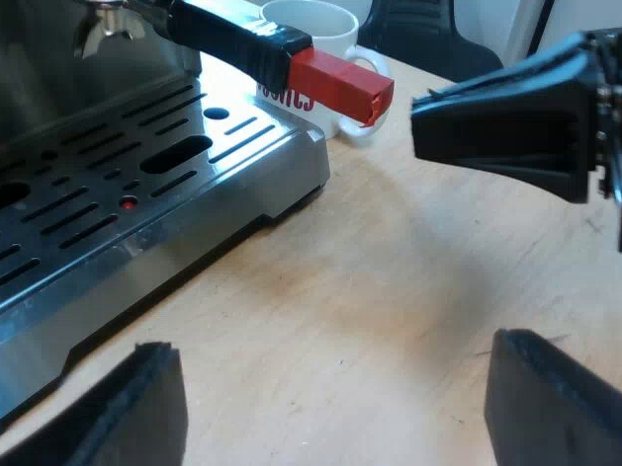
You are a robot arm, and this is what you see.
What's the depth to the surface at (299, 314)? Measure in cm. 36.9 cm.
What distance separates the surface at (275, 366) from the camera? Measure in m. 0.337 m.
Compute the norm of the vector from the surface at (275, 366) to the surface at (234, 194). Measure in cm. 10.9 cm.
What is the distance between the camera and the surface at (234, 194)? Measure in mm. 373 mm.
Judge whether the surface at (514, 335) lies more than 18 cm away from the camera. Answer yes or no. No.
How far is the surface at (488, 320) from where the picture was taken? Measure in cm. 38.3 cm.
